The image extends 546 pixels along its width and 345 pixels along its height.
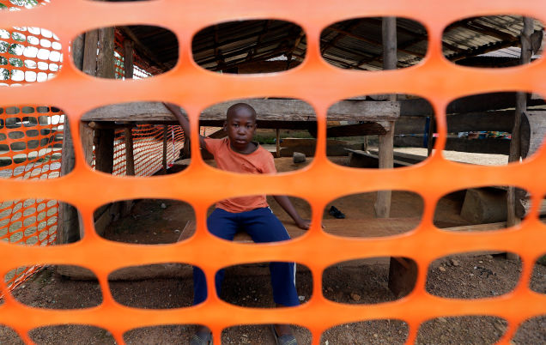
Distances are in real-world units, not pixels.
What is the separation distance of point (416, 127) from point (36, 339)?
23.3ft

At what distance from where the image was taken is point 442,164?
2.79ft

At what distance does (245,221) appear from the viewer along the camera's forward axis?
6.12ft

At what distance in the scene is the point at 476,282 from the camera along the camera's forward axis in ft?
7.89

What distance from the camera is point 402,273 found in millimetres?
2123

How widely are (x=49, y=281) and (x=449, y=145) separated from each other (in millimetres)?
6067

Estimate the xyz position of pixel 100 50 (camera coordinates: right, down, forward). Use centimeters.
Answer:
(-153, -109, 247)

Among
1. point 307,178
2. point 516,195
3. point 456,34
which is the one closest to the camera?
point 307,178

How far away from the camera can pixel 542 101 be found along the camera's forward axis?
10.9 feet

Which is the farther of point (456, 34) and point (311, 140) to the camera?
point (311, 140)

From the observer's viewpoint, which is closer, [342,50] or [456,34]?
[456,34]

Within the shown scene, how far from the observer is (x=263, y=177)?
833 mm

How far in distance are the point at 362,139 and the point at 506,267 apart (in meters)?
9.18

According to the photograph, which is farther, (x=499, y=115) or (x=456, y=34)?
(x=456, y=34)

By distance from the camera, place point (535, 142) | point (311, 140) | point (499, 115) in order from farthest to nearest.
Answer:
point (311, 140) → point (499, 115) → point (535, 142)

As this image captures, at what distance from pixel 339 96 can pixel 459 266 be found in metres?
2.66

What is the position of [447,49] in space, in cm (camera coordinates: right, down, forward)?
(330, -233, 526)

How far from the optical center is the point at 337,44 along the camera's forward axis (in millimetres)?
6602

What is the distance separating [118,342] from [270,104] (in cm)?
178

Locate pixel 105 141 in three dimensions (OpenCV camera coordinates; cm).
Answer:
(-178, -33, 296)

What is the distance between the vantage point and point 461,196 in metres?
4.46

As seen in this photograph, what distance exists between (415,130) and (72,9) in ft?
22.9

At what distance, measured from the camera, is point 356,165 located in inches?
293
